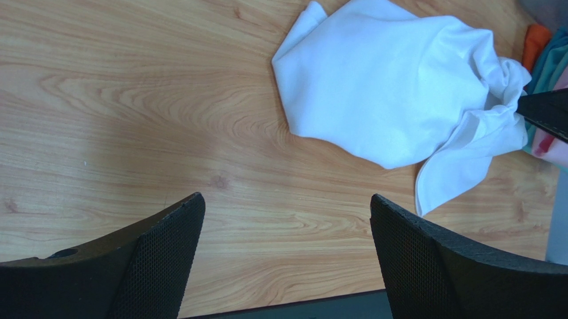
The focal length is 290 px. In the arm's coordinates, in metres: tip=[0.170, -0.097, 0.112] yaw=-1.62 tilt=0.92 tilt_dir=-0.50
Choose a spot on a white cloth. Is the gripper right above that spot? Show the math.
White cloth: pixel (399, 87)
Spot straight below the gripper: (222, 175)
Gap right in the picture ≈ 0.163 m
Gap up in the picture ≈ 0.084 m
Picture right, in the arm's axes = (cos(yaw), sin(yaw)) = (cos(-1.62), sin(-1.62)) = (-0.049, -0.999)
Picture up, in the arm's axes = (-sin(yaw), cos(yaw)) = (0.999, -0.049)
Move = gap right × picture right + gap up × picture up = 0.163 × (-0.049, -0.999) + 0.084 × (0.999, -0.049) = (0.076, -0.167) m
Goal = tip + move = (0.170, -0.097) + (0.076, -0.167) = (0.246, -0.264) m
Length of the move = √(0.076² + (-0.167)²) = 0.183 m
Lined up (within 0.02 m)? 0.183 ≥ 0.02, so no
